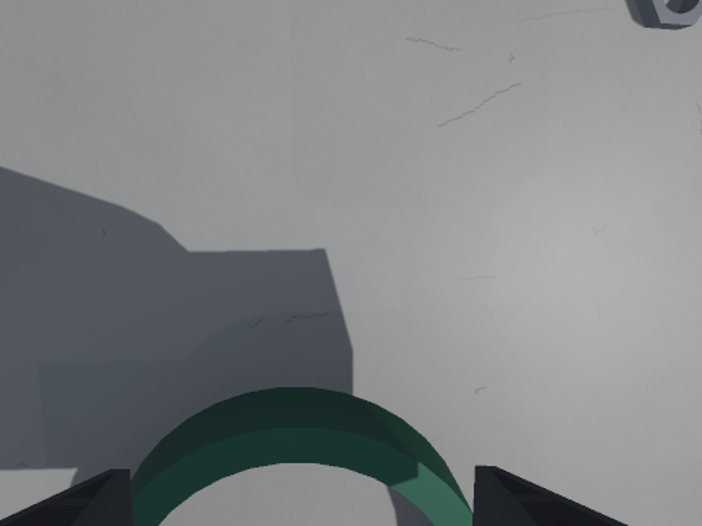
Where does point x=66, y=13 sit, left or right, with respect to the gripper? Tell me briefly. Left.
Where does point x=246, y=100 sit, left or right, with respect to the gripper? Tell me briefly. Left.
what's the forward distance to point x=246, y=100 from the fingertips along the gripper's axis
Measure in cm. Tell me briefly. It's 4.4 centimeters.
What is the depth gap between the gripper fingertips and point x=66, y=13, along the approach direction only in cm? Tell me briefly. Approximately 4.3 centimeters.
